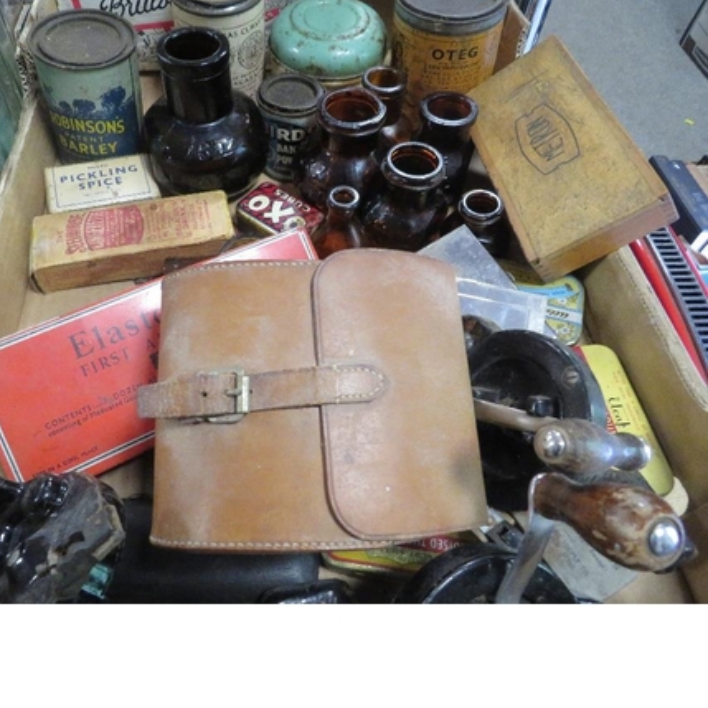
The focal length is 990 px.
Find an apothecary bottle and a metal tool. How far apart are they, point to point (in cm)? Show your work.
Apothecary bottle: pixel (202, 119), depth ≈ 71.6 cm
Metal tool: pixel (18, 520), depth ≈ 54.4 cm
Offset in the image plane ≈ 26.5 cm
Depth offset = 71.6 - 54.4 = 17.2 cm
Distance = √(offset in the image plane² + depth offset²) = √(26.5² + 17.2²) = 31.6 cm
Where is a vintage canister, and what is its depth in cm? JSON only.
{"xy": [89, 83], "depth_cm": 71.4}
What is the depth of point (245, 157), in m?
0.735
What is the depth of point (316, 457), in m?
0.523
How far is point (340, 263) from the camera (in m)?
0.566
